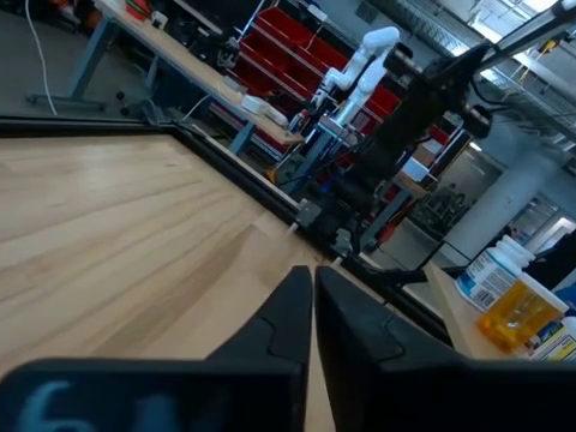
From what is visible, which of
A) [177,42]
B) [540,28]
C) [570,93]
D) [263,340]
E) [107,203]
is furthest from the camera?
[570,93]

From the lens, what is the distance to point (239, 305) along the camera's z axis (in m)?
0.44

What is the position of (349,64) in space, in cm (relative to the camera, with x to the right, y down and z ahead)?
(41.3, -101.8, 261.7)

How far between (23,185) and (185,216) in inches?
7.90

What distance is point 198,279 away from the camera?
1.405 ft

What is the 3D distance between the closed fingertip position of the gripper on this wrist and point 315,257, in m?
0.61

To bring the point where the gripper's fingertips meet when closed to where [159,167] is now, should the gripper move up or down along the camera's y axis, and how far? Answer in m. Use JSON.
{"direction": "up", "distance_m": 0.097}

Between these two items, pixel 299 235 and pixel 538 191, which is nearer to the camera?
pixel 299 235

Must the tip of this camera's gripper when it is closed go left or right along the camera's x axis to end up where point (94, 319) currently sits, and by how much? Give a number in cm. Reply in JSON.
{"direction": "left", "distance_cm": 15.9}

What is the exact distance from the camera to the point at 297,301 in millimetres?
81

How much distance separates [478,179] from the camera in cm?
515.1

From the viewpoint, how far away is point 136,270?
14.77 inches

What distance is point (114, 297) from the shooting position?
1.085ft

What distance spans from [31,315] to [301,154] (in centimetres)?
287.4

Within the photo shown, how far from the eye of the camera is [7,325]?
0.823ft

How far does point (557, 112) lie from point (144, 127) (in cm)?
569.9

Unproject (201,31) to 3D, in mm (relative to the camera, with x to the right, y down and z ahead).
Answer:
(-716, -1513, 3178)

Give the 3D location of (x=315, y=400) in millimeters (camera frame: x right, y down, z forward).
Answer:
(26, 181, 380)

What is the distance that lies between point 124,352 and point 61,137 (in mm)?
336

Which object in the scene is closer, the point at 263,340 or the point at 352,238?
the point at 263,340

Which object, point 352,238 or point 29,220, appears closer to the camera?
point 29,220

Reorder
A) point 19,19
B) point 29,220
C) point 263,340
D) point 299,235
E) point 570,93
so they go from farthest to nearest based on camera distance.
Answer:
point 570,93 > point 19,19 > point 299,235 > point 29,220 > point 263,340

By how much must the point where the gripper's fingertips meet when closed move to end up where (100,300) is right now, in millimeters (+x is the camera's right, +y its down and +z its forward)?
(-164, 50, 207)

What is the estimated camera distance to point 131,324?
0.32 m

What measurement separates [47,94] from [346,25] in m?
3.97

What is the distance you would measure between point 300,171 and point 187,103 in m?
1.52

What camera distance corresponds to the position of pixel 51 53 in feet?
11.90
